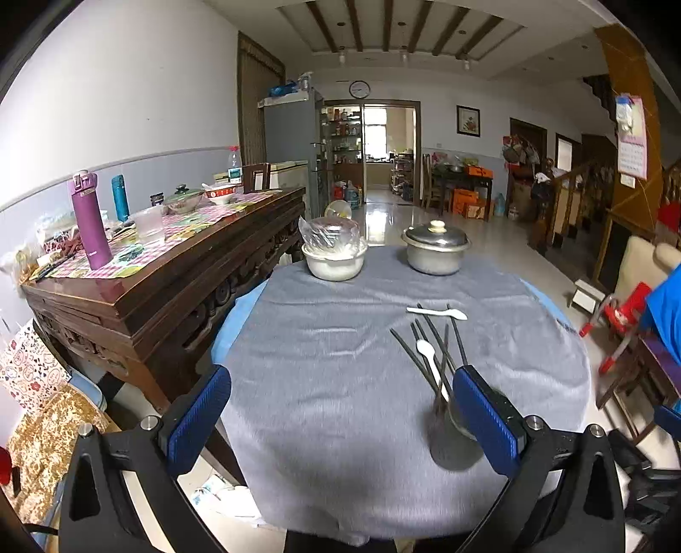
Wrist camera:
Query: quick check: the surface at x=526, y=165 or the surface at x=255, y=172 closer to cam? Reply in plain English.
Result: When the surface at x=526, y=165 and the surface at x=255, y=172 are compared by distance to the camera, the closer is the surface at x=255, y=172.
Query: I need to know: is the surface at x=495, y=116 over 150cm from the camera? Yes or no?
Result: yes
Query: How much distance separates the camera from the surface at x=237, y=312? Give it in cm. Reply in plain English.
Result: The surface at x=237, y=312 appears at a camera distance of 58cm.
Query: Between the surface at x=321, y=176 and the surface at x=133, y=286, how far is it? Give it in cm. Reply in plain English.
Result: Taking depth into account, the surface at x=133, y=286 and the surface at x=321, y=176 are 325cm apart.
Query: How much more distant from the viewpoint is the surface at x=379, y=104 than the surface at x=133, y=286? Give it in cm. Reply in plain English.
Result: The range offset of the surface at x=379, y=104 beyond the surface at x=133, y=286 is 348cm.
Query: How far away from the viewer does the surface at x=321, y=176 sit? Give it in cm. Reply in plain English.
Result: The camera sees the surface at x=321, y=176 at a depth of 318cm.
Query: Estimate, in the real 3D scene, the distance from the surface at x=526, y=165 to the surface at x=379, y=104. Give it in cm. Reply in plain English.
Result: The surface at x=526, y=165 and the surface at x=379, y=104 are 309cm apart.
